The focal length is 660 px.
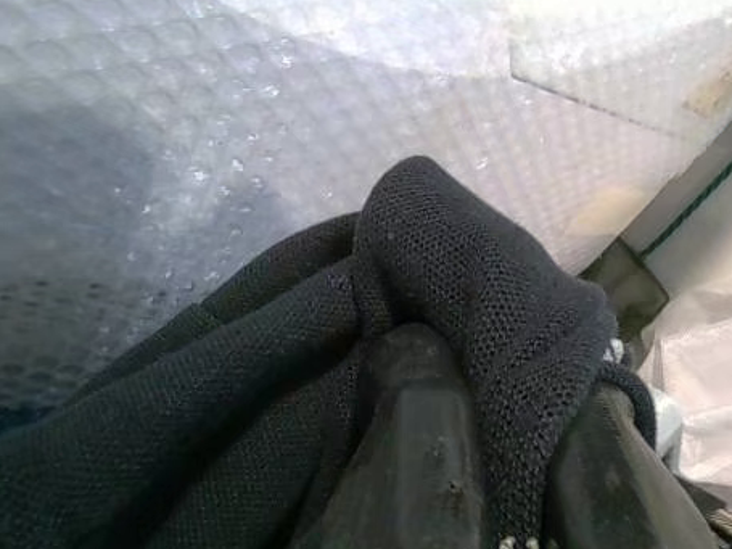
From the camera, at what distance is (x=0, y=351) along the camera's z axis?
215 millimetres

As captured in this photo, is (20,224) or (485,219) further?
(20,224)

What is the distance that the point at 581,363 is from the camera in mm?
71

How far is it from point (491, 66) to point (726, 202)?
43.4 centimetres

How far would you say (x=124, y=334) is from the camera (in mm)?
231

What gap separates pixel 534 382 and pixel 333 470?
4.1 cm

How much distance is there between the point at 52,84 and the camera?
6.12 inches

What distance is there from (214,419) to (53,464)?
0.021 m

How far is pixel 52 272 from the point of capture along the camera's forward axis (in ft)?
0.649

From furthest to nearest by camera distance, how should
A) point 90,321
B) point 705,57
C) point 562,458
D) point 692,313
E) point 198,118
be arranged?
point 692,313 > point 705,57 > point 90,321 > point 198,118 > point 562,458

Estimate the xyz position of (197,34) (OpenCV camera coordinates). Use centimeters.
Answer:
(-4.0, -5.7, 16.2)

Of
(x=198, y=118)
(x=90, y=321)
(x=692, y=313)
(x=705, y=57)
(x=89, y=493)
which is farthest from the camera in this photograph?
(x=692, y=313)

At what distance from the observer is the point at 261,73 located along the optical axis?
0.177 metres

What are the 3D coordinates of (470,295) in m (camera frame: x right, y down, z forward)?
(0.014, 0.003, 0.084)

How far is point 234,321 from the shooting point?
0.104 m

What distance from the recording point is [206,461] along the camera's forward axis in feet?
0.326

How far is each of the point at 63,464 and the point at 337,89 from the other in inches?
5.26

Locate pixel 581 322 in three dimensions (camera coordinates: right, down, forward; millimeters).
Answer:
(26, 6, 77)

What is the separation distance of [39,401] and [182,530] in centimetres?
16.8

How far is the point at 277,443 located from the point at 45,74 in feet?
0.345

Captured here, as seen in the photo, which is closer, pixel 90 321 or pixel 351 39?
pixel 351 39

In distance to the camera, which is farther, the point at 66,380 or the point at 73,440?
the point at 66,380

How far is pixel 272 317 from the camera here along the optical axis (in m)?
0.102
